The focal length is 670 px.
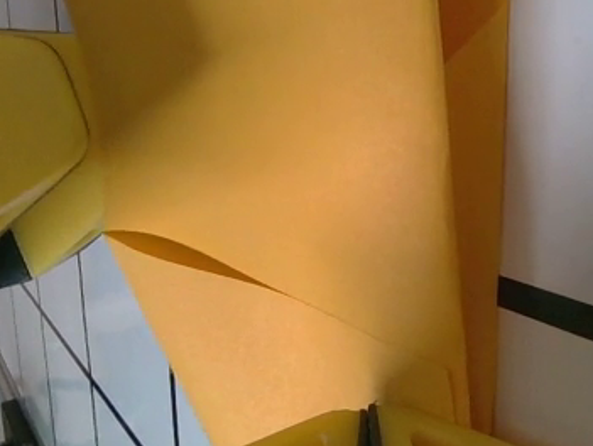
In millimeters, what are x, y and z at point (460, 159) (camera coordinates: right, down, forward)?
(19, -8, 77)

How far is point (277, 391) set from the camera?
0.113m

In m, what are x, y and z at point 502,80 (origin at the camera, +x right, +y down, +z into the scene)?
(0.024, -0.016, 0.074)

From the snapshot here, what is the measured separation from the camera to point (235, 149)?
101mm

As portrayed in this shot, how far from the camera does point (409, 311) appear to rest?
85mm

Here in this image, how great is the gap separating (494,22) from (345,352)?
0.050m

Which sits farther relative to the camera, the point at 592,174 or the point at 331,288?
the point at 331,288

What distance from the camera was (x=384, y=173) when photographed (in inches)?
3.15

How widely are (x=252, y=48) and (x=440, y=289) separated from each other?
4.1cm

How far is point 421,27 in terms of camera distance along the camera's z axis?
0.070 m

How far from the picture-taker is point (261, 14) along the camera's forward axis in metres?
0.088

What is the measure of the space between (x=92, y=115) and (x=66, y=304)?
193mm

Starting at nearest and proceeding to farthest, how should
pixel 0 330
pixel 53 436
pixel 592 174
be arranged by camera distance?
pixel 592 174, pixel 53 436, pixel 0 330

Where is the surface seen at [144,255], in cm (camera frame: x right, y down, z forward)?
(-3.0, 0.6, 13.8)

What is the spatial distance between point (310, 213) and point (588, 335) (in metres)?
0.039

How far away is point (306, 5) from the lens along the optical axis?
81 mm

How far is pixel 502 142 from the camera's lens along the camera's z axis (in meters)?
0.076

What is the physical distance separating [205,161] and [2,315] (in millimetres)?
469

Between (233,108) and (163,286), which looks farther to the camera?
(163,286)

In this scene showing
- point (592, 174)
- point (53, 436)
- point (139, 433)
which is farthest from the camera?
point (53, 436)

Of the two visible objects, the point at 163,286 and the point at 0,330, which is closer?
the point at 163,286

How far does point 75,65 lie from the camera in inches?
5.11

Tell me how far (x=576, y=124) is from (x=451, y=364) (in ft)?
0.109
